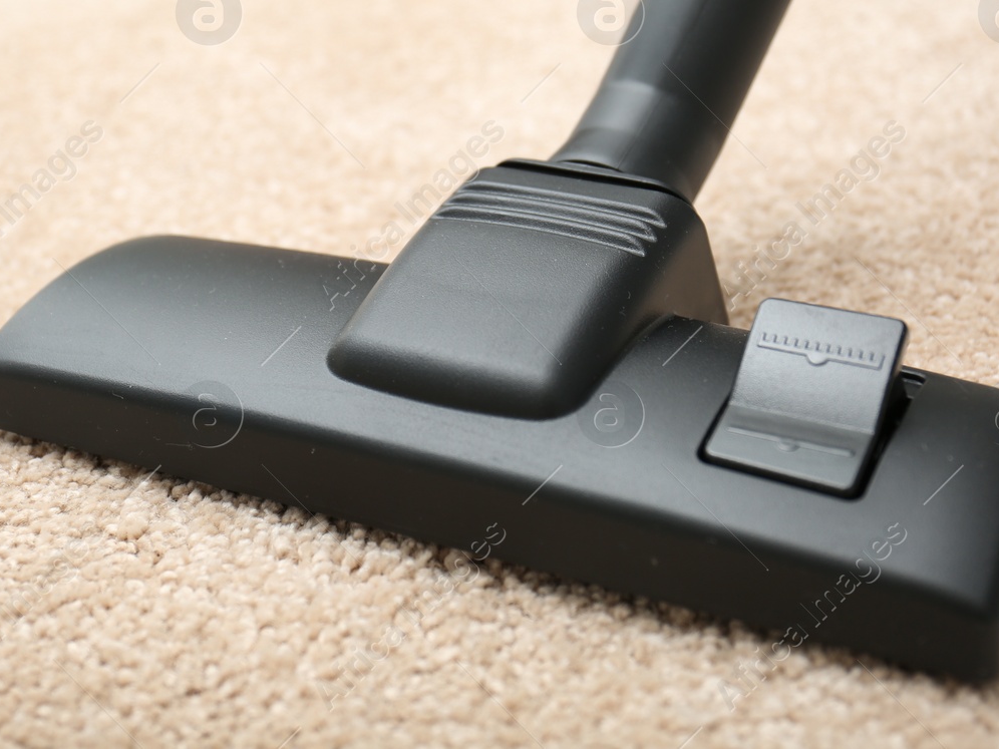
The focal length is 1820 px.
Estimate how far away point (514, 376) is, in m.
0.428
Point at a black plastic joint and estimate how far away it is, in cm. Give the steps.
Location: (530, 292)
Edges: (327, 363), (703, 228)
Size in pixels = sqrt((703 - 327)**2 + (363 - 228)**2) = 400 px
Actual size ~ 9.8 cm
Distance = focal length * actual size / size in pixels = 1820 * 9.8 / 400 = 44.6 cm
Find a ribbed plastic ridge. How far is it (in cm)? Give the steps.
Location: (557, 214)
Edges: (449, 198), (664, 228)
Size in pixels = sqrt((664 - 449)**2 + (228 - 198)**2) = 217 px
Actual size ~ 5.6 cm
Distance = focal length * actual size / size in pixels = 1820 * 5.6 / 217 = 47.0 cm
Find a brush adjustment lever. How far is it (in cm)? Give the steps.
Location: (811, 395)
Edges: (752, 472), (876, 315)
Size in pixels = sqrt((876 - 752)**2 + (472 - 315)**2) = 200 px
Actual size ~ 4.6 cm
Distance = focal length * actual size / size in pixels = 1820 * 4.6 / 200 = 41.9 cm
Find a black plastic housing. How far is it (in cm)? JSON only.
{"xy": [557, 478], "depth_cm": 41.3}
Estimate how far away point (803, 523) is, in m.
0.394
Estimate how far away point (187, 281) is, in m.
0.493
